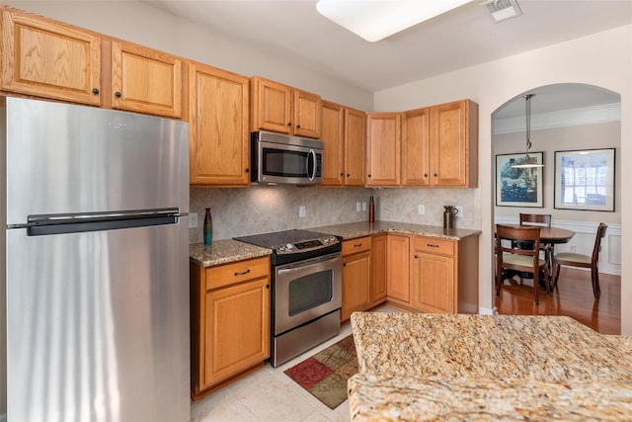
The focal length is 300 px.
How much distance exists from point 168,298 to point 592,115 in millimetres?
6611

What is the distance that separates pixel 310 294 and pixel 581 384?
207 cm

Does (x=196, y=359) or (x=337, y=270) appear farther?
(x=337, y=270)

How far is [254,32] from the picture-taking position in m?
2.60

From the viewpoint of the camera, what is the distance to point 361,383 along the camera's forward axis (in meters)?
0.65

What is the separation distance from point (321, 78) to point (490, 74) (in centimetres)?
181

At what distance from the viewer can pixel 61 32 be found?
5.06 feet

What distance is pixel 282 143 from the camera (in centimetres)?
256

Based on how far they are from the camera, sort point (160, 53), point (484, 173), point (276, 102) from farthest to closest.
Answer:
point (484, 173) > point (276, 102) > point (160, 53)

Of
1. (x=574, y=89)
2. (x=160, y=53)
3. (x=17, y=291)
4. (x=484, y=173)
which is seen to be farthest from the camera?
(x=574, y=89)

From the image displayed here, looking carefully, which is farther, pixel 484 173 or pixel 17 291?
pixel 484 173

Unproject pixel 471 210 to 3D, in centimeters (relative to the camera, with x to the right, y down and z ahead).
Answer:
(174, -1, 339)

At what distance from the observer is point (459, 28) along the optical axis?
2.52 meters

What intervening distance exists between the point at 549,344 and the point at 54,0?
2966 mm

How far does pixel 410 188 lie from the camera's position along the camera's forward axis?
3818 millimetres

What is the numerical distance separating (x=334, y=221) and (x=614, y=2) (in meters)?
2.95

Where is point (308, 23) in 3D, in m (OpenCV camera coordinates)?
(-0.06, -1.51, 2.45)

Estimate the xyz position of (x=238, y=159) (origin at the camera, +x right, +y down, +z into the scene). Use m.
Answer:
(-0.60, -0.40, 2.36)

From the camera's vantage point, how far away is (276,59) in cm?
307

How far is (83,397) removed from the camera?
140cm

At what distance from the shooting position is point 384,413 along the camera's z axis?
0.56m

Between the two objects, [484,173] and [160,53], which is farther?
[484,173]

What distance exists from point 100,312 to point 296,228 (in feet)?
6.73
